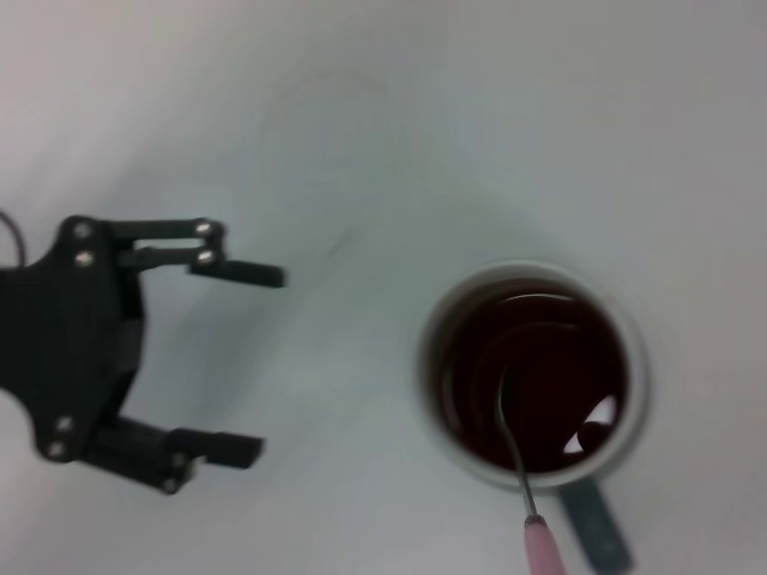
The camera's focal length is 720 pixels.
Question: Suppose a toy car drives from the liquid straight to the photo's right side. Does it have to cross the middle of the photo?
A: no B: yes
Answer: A

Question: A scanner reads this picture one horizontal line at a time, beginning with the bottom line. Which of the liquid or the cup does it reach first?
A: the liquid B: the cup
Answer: B

